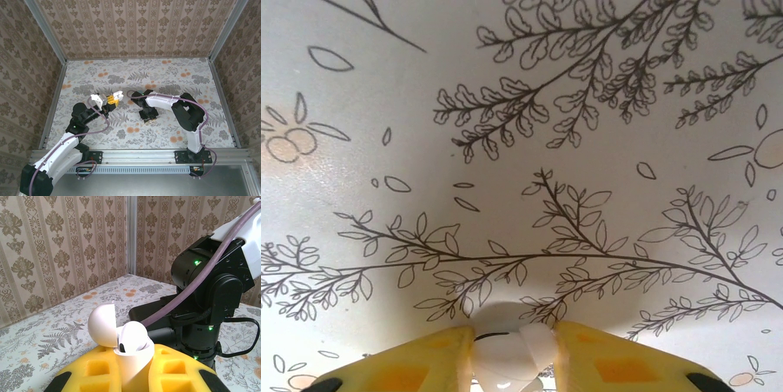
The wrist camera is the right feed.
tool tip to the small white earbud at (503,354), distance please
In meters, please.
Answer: 0.013
